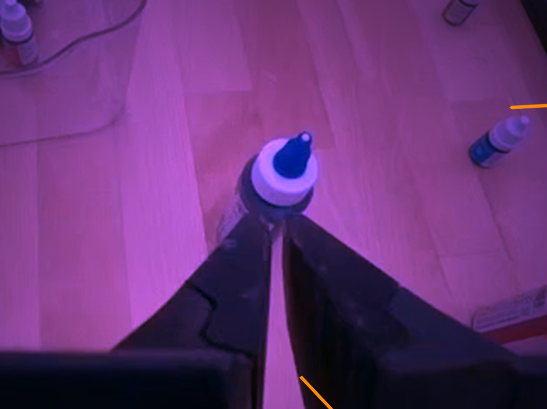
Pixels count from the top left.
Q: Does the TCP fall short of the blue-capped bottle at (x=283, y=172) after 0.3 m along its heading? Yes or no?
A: no
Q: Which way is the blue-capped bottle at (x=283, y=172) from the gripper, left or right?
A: right
